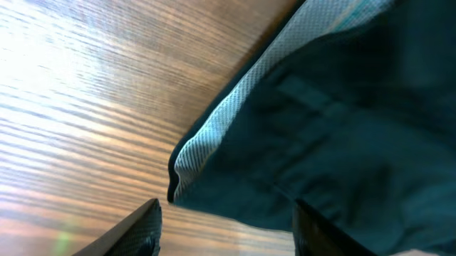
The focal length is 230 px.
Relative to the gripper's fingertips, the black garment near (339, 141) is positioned 7.0 cm to the right, 0.2 cm up and 5.5 cm forward.
